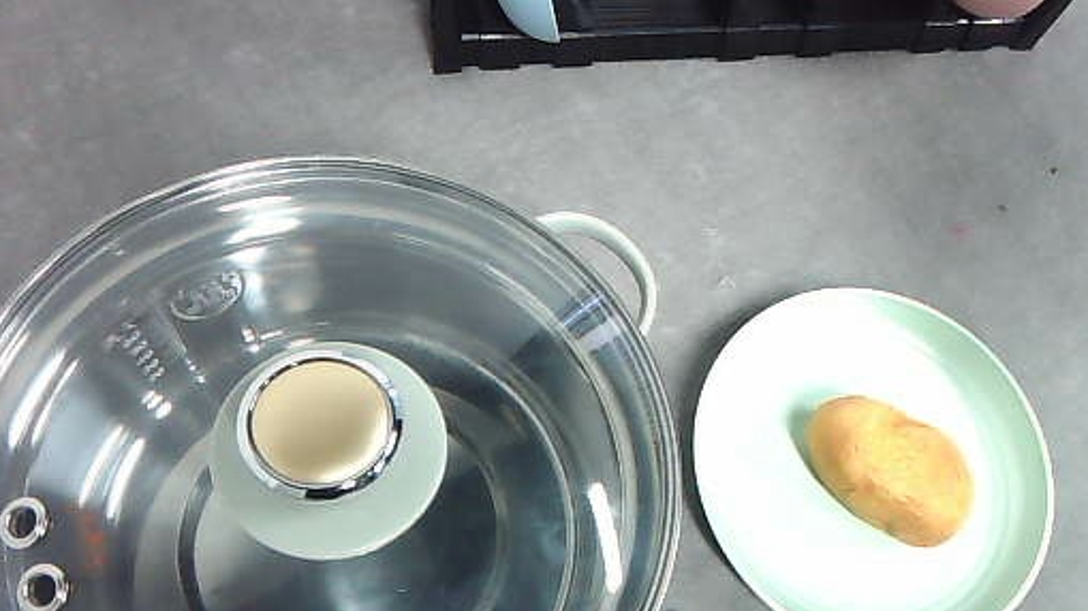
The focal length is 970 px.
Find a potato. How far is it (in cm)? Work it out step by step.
Position in the image: (896, 468)
Opposite edges: (808, 429), (969, 509)
Apparent size = √((969 − 808)² + (509 − 429)²) = 180 px
True size ≈ 9.0 cm
Depth = focal length × true size ÷ apparent size = 970 × 9.0 ÷ 180 = 48.5 cm
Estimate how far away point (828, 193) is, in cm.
60.3
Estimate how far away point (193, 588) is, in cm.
41.5
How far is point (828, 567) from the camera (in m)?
0.520
